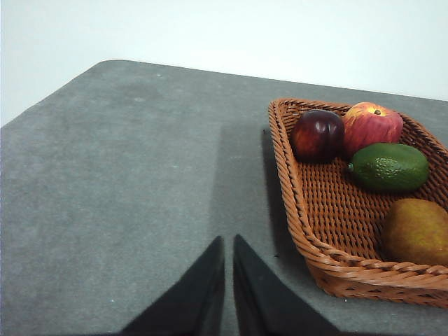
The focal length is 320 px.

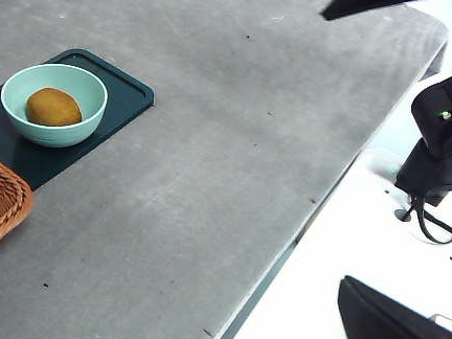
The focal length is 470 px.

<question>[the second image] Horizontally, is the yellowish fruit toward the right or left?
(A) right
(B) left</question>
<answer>(B)</answer>
